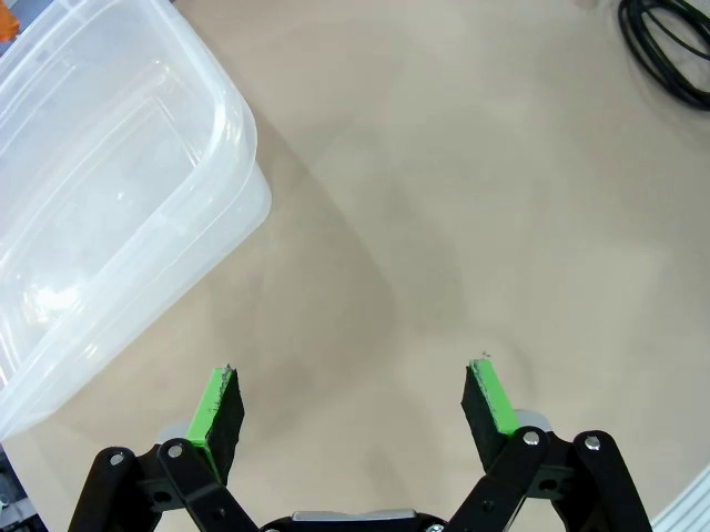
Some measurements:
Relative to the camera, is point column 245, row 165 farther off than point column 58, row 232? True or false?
false
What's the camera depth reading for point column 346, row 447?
23.7 cm
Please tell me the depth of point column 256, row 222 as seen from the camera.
25.0 cm
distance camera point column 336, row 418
23.9 cm
